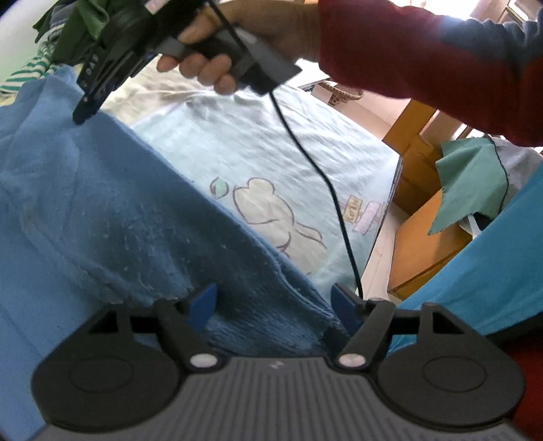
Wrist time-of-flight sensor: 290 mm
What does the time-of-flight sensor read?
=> The time-of-flight sensor reads 290 mm.
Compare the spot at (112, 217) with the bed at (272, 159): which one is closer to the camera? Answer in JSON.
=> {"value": "spot at (112, 217)"}
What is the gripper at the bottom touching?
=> dark blue fabric
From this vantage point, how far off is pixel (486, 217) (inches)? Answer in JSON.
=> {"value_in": 25.1}
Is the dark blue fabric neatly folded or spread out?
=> It is spread out loosely, with wrinkles.
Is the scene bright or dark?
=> Bright
